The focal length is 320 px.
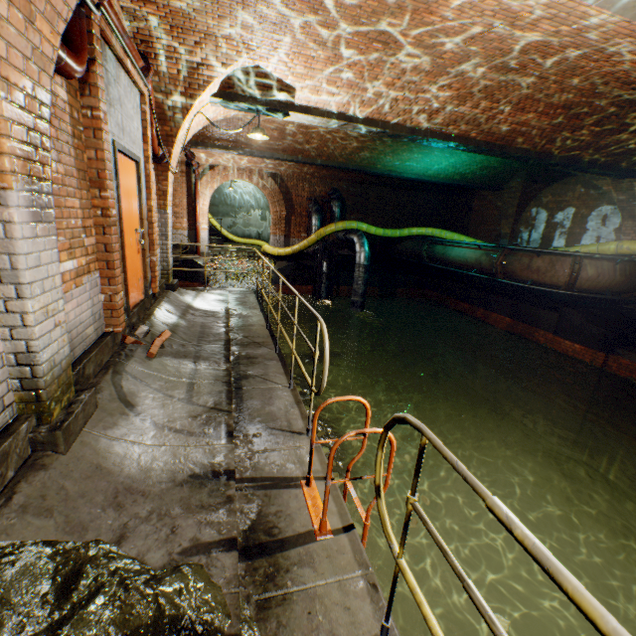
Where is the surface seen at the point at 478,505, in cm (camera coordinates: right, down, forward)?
(472, 551, 935)

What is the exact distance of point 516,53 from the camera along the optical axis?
4594mm

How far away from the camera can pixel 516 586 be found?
7.23 m

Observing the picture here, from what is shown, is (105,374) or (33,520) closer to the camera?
(33,520)

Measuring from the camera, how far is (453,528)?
8578mm

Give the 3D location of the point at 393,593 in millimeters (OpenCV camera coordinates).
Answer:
(392, 1441, 1661)

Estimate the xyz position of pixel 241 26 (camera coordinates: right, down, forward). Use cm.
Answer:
(-108, -415, 453)

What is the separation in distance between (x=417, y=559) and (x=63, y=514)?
27.4ft

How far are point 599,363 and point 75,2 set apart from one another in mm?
12816

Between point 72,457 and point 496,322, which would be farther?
point 496,322

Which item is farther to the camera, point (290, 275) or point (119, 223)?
point (290, 275)

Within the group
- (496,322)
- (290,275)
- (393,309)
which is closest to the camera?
(496,322)

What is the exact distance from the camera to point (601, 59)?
445cm

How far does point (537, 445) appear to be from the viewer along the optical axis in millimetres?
10961

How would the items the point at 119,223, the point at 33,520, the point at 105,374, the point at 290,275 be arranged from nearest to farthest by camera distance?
the point at 33,520 < the point at 105,374 < the point at 119,223 < the point at 290,275

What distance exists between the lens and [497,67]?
5.04 meters

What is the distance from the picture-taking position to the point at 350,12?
4055 millimetres

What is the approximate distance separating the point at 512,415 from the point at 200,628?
13.6 meters

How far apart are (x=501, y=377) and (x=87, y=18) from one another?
47.9 ft

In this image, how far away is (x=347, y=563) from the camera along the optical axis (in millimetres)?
2107

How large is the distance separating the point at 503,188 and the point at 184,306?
46.7 ft

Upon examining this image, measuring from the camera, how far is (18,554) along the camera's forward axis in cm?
159

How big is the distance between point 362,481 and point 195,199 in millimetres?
13825
